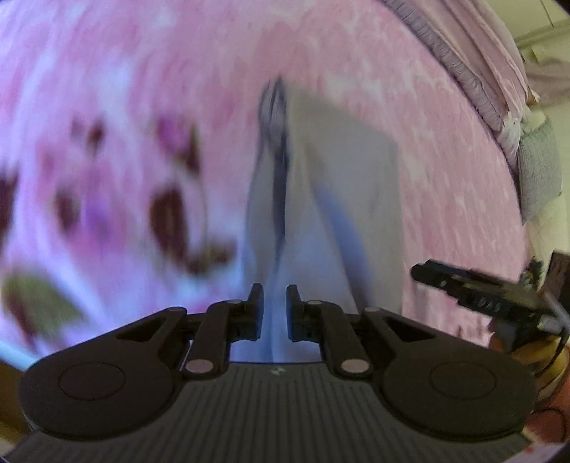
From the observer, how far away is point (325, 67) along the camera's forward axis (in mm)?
285

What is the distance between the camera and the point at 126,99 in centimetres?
15.5

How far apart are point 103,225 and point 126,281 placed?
0.038 metres

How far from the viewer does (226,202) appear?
18.8 centimetres

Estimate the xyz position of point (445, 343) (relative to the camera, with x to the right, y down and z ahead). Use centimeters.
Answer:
(4.9, 3.4, 6.0)

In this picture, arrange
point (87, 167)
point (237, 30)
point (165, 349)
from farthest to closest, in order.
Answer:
point (237, 30)
point (87, 167)
point (165, 349)

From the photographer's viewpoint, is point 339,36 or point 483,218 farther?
point 483,218

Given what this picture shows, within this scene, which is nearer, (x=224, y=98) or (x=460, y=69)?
(x=224, y=98)

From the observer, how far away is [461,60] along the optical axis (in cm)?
49.6

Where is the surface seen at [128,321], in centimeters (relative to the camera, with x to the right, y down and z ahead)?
(-9.3, 5.9, 13.7)

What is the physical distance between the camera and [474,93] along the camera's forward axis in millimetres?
584

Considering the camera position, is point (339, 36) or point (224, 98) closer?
point (224, 98)

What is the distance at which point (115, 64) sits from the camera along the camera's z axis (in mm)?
150

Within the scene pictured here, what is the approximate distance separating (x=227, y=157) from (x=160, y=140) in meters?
0.053

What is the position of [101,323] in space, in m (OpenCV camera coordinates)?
(-0.108, 0.059, 0.127)

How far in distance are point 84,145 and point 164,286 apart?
111mm

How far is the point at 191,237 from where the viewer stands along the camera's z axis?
0.559ft

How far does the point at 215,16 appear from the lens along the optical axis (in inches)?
8.26

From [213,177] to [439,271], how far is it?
0.216m

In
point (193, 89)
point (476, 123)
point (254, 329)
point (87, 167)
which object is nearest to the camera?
point (254, 329)

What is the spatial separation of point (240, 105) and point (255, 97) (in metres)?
0.020

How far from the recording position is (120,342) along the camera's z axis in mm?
61

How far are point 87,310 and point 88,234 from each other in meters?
0.046
